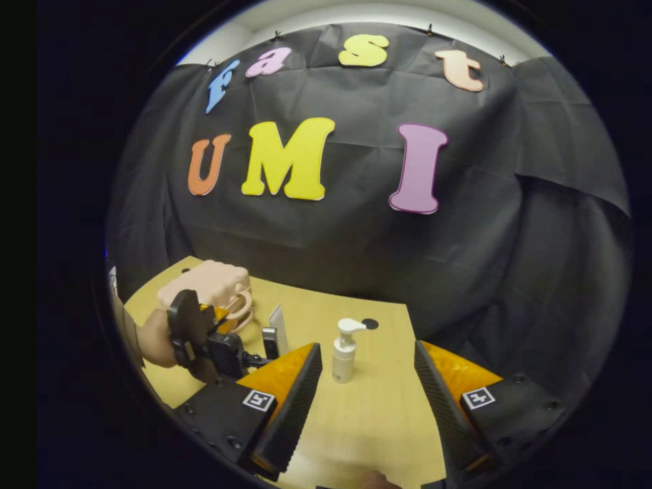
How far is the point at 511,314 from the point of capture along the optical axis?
0.617 m

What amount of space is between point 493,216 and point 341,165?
23.16 inches

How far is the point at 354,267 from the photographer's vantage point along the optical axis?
0.810m

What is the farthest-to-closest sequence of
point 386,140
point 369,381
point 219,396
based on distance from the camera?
point 386,140 > point 369,381 > point 219,396

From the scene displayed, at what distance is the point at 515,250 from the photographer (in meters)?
0.662

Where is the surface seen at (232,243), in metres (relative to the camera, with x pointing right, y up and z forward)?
(-0.401, 0.015, 0.917)

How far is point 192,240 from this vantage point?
3.244ft

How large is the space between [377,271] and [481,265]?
0.403 m

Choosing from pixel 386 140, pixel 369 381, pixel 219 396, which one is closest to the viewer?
pixel 219 396

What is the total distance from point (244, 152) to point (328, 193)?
0.423 m

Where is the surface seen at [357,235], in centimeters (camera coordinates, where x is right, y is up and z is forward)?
(10.6, 3.7, 77.3)

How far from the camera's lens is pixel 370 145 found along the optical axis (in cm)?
68.6

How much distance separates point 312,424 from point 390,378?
9.55 inches

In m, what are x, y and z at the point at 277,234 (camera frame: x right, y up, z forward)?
(-0.183, 0.044, 0.847)

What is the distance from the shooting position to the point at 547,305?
465 mm

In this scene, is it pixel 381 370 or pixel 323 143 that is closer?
pixel 381 370

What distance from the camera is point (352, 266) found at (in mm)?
810

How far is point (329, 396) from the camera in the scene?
1.310 feet

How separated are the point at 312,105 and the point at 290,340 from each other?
89.3cm

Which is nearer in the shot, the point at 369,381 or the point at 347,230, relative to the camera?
the point at 369,381

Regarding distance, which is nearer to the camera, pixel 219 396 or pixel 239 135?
pixel 219 396

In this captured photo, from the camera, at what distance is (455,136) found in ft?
2.009

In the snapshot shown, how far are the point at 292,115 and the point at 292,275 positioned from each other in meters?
0.702
